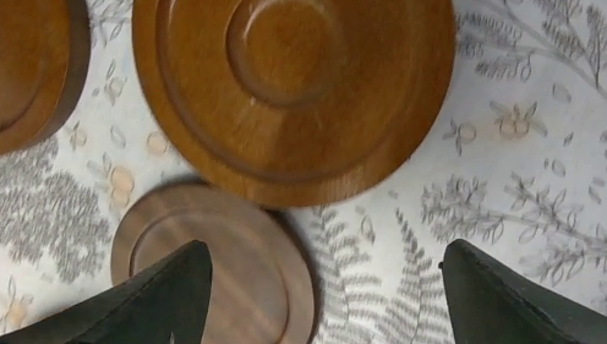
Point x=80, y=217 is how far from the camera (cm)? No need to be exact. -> Approx. 23cm
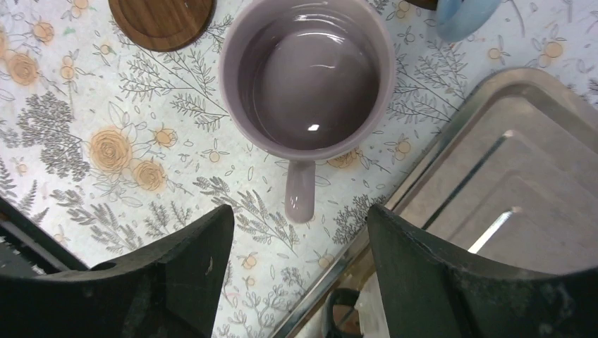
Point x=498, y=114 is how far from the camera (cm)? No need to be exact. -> Approx. 24cm
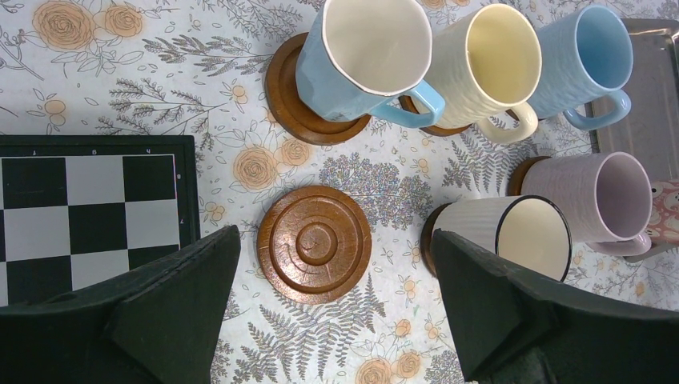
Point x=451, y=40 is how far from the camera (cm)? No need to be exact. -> Approx. 30cm
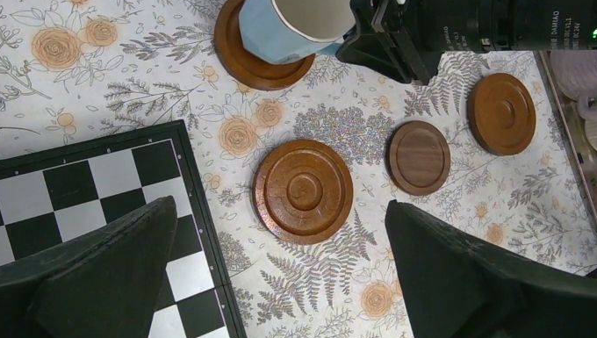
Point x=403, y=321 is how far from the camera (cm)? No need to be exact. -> Approx. 44cm
